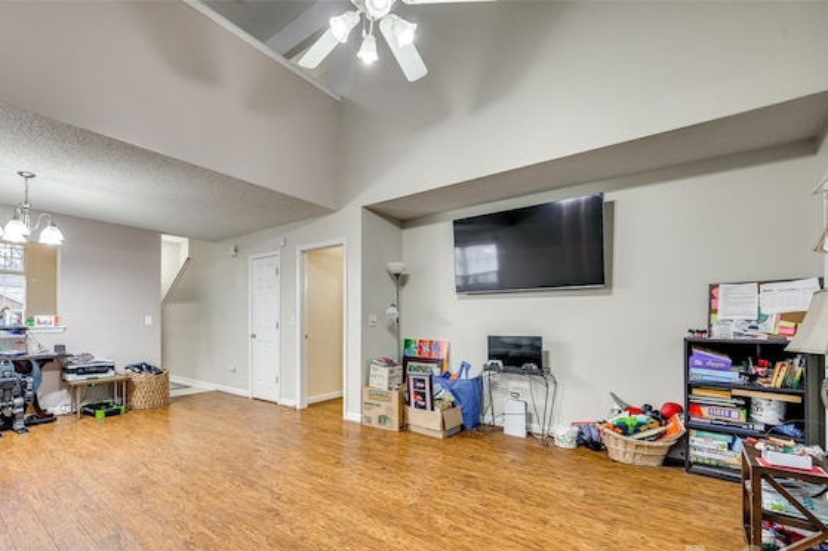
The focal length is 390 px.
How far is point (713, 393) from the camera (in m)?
2.930
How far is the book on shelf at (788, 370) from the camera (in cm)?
266.0
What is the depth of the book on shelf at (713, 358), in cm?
296.5
